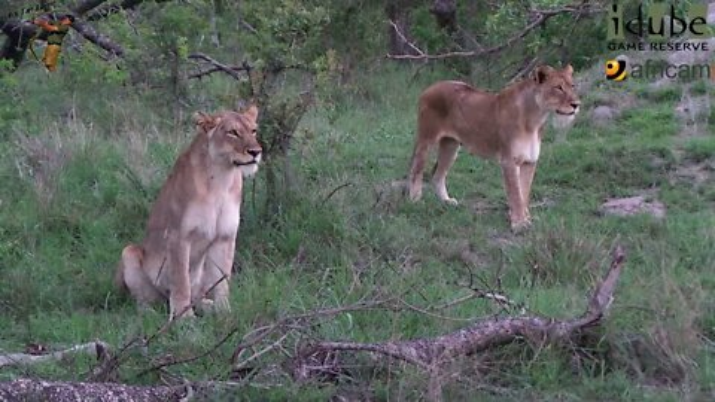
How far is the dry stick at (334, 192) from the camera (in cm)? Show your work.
Endpoints: (320, 202), (351, 182)
Real span: about 25.0 cm
Apparent span = sqrt((351 - 320)^2 + (202 - 182)^2) = 37 px
Focal length: about 2520 px
Distance from the camera = focal length * real span / apparent span = 2520 * 25.0 / 37 = 1702.7 cm
